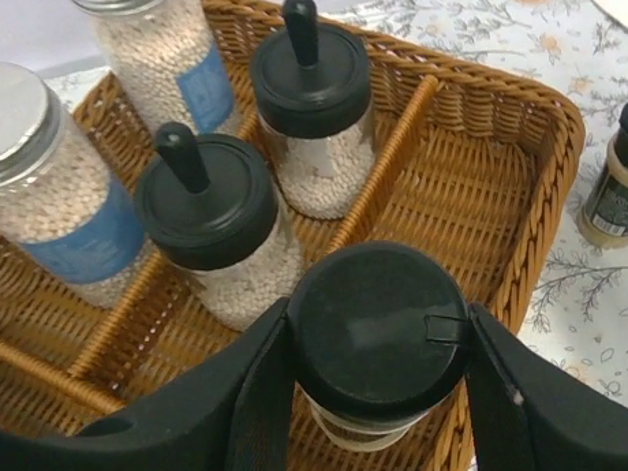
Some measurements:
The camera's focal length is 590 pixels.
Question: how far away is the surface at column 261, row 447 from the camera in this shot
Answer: 103 mm.

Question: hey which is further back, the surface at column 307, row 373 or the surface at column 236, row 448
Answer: The surface at column 307, row 373 sits farther back.

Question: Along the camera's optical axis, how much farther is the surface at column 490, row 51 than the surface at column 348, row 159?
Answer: About 118 mm.

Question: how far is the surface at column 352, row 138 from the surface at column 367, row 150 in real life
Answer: Roughly 24 mm.

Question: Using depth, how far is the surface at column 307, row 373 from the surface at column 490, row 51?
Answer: Roughly 394 mm.

